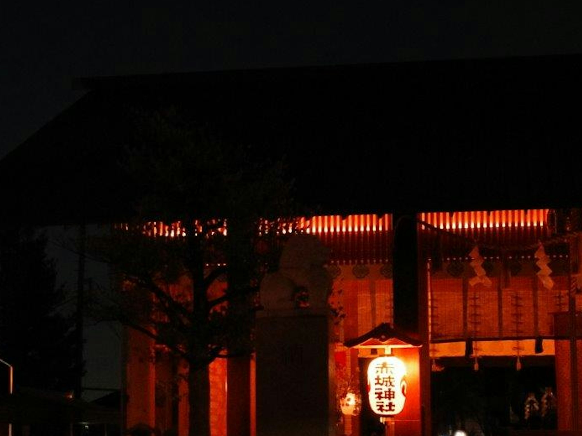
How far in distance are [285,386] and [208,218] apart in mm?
3211

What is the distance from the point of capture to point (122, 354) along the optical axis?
22553 millimetres

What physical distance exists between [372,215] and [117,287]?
561cm

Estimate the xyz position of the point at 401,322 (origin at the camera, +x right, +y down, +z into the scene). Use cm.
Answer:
(166, 157, 2078)

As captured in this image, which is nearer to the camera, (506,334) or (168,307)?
(168,307)

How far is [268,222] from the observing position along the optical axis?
673 inches

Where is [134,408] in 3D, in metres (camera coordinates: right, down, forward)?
(-2.57, 3.14, 22.52)

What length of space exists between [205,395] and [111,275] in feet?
7.93

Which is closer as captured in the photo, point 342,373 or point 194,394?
point 194,394

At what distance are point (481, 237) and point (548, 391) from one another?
7.25 metres

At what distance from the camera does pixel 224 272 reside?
1686 cm

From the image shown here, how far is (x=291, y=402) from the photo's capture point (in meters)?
13.9

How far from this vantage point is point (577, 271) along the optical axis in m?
21.2

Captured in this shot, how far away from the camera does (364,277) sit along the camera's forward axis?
22152mm

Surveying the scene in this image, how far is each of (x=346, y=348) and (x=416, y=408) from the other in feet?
7.32

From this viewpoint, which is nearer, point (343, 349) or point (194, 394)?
point (194, 394)

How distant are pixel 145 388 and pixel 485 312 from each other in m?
5.68

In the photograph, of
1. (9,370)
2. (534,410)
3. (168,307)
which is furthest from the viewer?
(534,410)

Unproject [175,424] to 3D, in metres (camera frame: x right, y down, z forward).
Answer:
(-1.97, 3.51, 23.28)

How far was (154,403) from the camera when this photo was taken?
22.7 metres

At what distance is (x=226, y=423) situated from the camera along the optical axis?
2390 cm

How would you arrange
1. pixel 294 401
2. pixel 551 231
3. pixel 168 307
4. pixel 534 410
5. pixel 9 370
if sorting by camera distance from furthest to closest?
pixel 534 410, pixel 551 231, pixel 168 307, pixel 294 401, pixel 9 370

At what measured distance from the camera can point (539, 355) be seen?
78.0 feet
